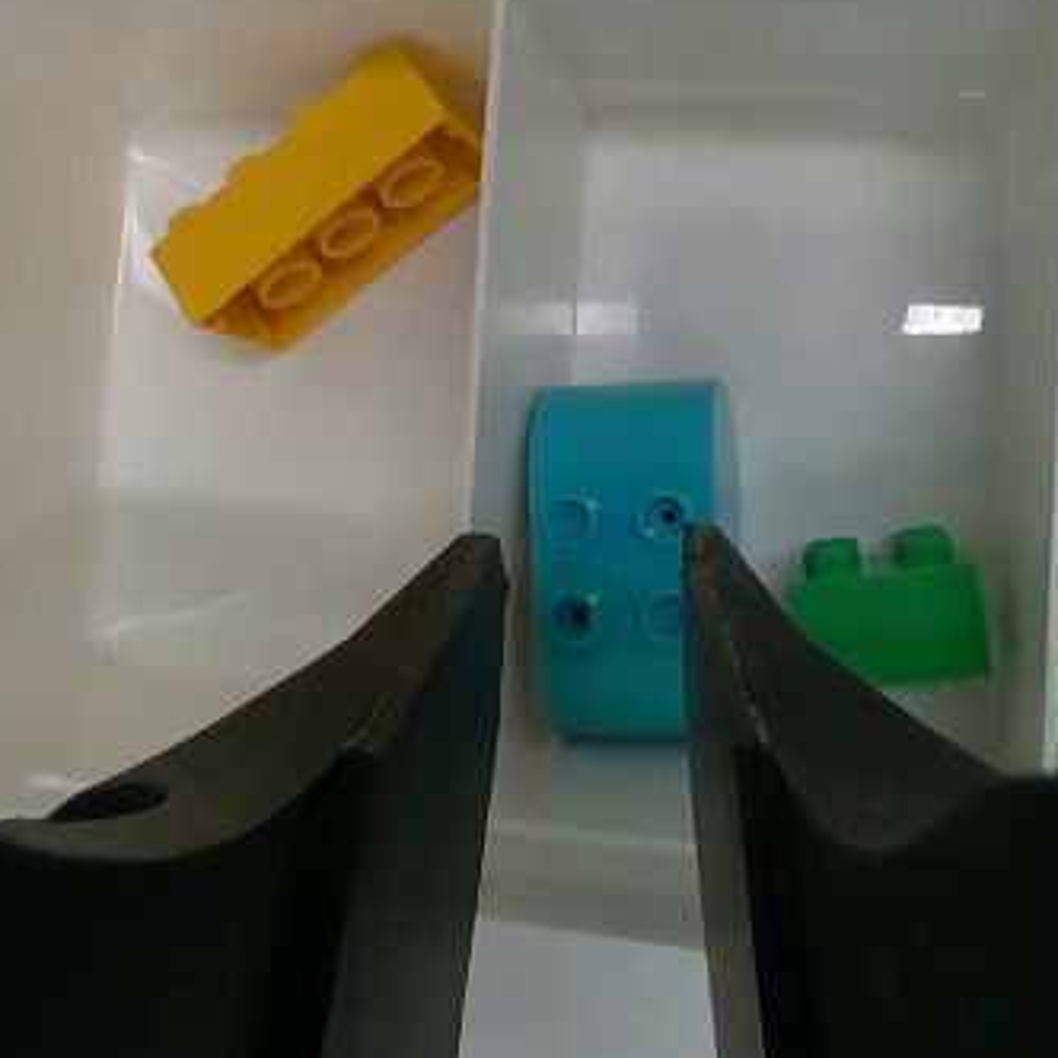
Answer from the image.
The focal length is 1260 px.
- I need the width of the orange-yellow brick. [m] Reply in plain English.
- Probably around 0.034 meters.
- How far off is the orange-yellow brick from whoever took this picture (m)? Reply in plain English.
- Roughly 0.238 meters.
- What's the span of the orange-yellow brick along its longest direction (m)? Reply in plain English.
- That's around 0.067 meters.
